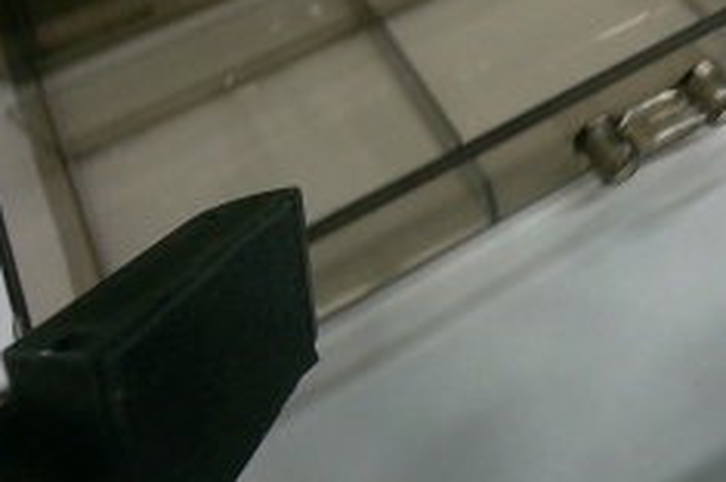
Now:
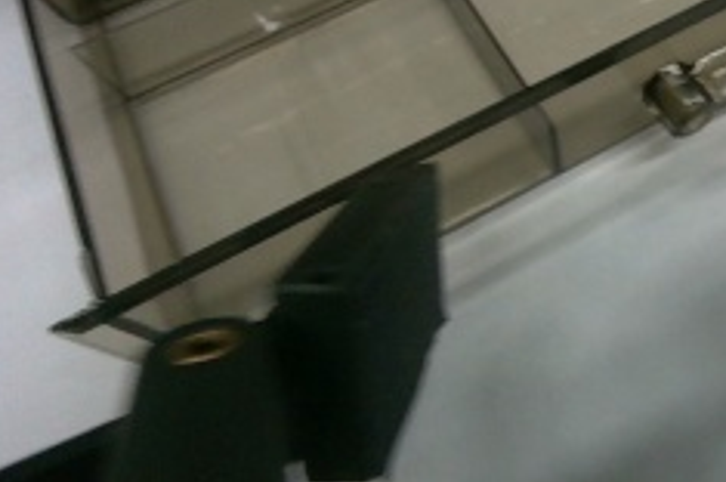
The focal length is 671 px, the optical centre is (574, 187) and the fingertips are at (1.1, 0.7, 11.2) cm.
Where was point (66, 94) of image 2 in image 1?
out of view
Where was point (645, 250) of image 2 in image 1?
[583, 294]
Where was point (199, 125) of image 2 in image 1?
[138, 183]
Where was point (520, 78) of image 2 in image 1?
[455, 133]
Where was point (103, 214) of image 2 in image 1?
[33, 275]
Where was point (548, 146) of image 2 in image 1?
[484, 197]
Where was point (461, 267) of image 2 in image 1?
[402, 318]
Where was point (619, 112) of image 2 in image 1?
[552, 163]
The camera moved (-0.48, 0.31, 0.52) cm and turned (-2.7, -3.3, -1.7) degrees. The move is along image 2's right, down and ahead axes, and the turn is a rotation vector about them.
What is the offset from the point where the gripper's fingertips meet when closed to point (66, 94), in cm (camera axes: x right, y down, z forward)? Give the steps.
Match in image 1: out of view, so can't triangulate
Depth ≈ 13.7 cm
Right of the camera = (x - centre x) · depth / focal length = (66 - 574) · 13.7 / 671 = -10.4 cm
Down from the camera = (y - centre y) · depth / focal length = (94 - 187) · 13.7 / 671 = -1.9 cm
From the fingertips = (right, down, depth) - fingertips = (-10.4, -1.9, 13.7) - (1.1, 0.7, 11.2) = (-11.5, -2.6, 2.5) cm
Between the fingers? no
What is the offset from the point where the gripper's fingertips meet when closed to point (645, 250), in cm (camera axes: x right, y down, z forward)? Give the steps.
Match in image 1: (583, 294)
Lens distortion: small
Without the rotation = (583, 294) rotated by (2.7, 3.3, 1.7) degrees = (619, 263)
Shift in x = 619 - 645 = -26 px
Pixels from centre = 619 - 574 = 45 px
Depth = (focal length · move right - pixels from centre · move ahead) / shift = (671 · (-0.48) - 45 · 0.52) / (-26) = (-322.08 - 23.4) / (-26) = -345.48 / (-26) = 13.3 cm
Right of the camera = (x - centre x) · depth / focal length = (645 - 574) · 13.3 / 671 = 1.4 cm
Down from the camera = (y - centre y) · depth / focal length = (250 - 187) · 13.3 / 671 = 1.2 cm
From the fingertips = (right, down, depth) - fingertips = (1.4, 1.2, 13.3) - (1.1, 0.7, 11.2) = (0.3, 0.5, 2.1) cm
Between the fingers? no
